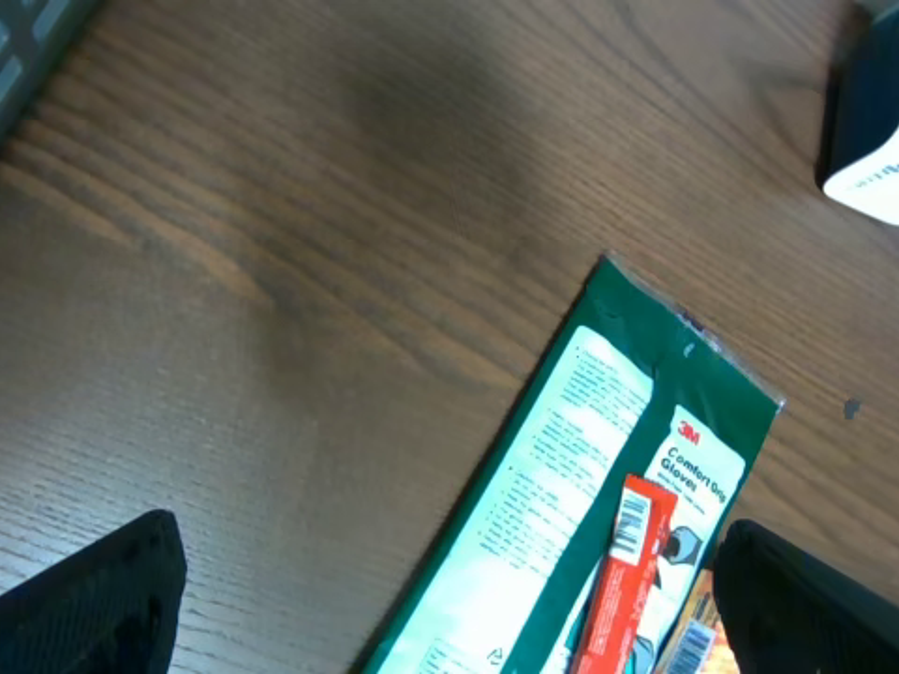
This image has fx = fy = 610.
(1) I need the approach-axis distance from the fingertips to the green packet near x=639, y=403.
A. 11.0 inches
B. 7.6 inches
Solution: B.
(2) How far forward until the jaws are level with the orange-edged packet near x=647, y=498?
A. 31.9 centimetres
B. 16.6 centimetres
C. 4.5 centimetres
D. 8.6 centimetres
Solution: B.
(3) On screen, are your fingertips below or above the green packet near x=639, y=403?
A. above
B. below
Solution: B.
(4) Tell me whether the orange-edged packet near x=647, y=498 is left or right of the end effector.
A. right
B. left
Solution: A.
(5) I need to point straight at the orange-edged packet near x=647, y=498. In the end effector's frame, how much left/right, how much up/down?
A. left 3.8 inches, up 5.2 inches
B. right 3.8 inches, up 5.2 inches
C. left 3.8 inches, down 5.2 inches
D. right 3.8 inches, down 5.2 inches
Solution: D.
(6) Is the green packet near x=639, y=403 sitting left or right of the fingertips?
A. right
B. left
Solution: A.
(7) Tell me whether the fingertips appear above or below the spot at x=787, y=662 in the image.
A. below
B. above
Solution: B.
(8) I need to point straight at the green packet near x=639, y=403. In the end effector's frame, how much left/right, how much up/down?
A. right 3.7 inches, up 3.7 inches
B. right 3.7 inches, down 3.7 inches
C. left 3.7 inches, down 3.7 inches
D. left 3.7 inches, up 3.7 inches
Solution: B.
